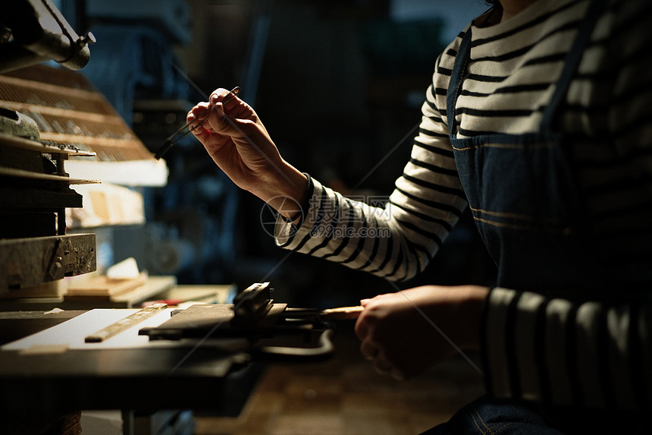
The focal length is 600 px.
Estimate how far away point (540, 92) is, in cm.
80.0
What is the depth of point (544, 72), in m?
0.80
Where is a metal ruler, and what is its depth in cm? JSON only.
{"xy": [125, 323], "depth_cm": 87.6}
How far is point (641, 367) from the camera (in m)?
0.66
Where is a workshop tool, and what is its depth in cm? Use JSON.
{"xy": [258, 325], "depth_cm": 79.9}
